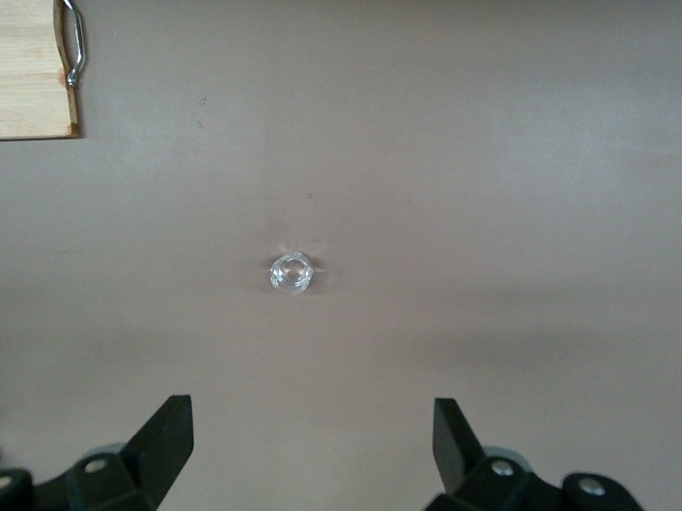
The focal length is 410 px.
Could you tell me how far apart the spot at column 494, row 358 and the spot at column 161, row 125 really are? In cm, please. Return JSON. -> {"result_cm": 54.9}
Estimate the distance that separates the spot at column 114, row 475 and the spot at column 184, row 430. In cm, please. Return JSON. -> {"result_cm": 4.9}
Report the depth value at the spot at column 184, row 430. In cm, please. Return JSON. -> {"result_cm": 15.3}
